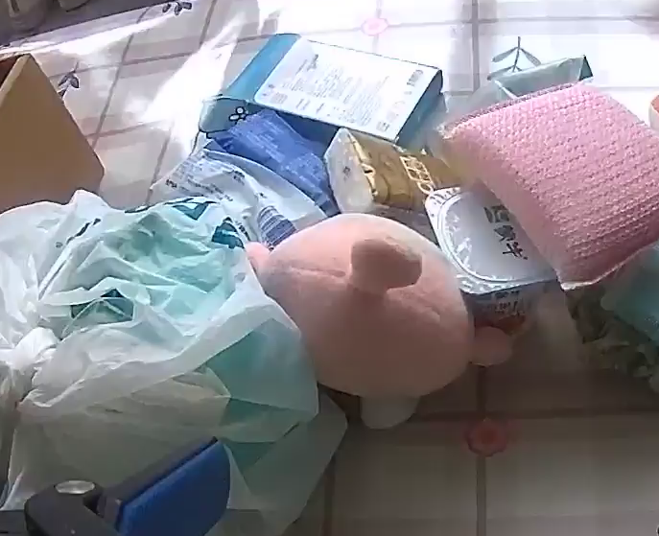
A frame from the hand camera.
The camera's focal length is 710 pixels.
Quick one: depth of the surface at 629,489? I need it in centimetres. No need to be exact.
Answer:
29 cm, roughly.
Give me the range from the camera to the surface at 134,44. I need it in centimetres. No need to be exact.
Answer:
It's 57 cm away.
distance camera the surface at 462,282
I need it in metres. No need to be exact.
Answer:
Depth: 0.30 m.
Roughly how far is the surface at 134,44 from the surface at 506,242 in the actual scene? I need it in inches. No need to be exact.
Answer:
Somewhere around 16 in.
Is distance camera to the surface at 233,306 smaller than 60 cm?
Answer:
yes
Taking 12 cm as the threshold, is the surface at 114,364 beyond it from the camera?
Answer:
yes
